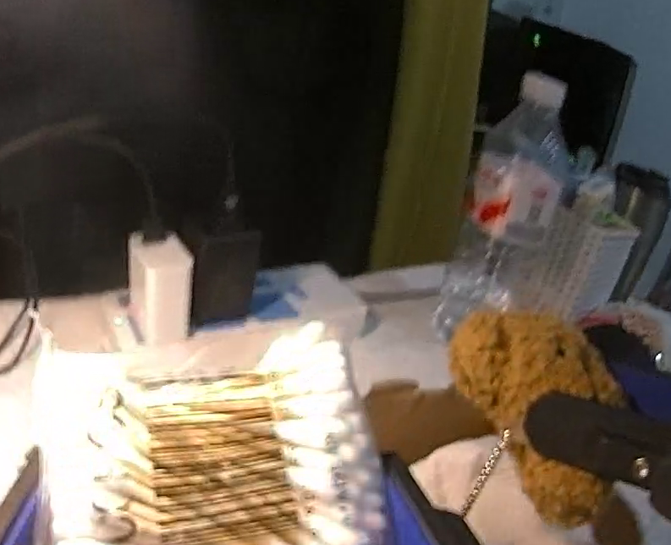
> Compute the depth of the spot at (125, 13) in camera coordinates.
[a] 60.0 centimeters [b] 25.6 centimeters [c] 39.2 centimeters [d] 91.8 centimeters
a
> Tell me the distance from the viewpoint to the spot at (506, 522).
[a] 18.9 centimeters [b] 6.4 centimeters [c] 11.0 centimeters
a
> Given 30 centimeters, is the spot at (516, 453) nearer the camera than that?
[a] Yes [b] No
a
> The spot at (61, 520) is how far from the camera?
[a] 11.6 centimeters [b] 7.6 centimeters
b
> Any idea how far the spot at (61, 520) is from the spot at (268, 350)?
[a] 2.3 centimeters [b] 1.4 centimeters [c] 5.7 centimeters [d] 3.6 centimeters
c
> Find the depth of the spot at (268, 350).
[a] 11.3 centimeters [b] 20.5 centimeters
a
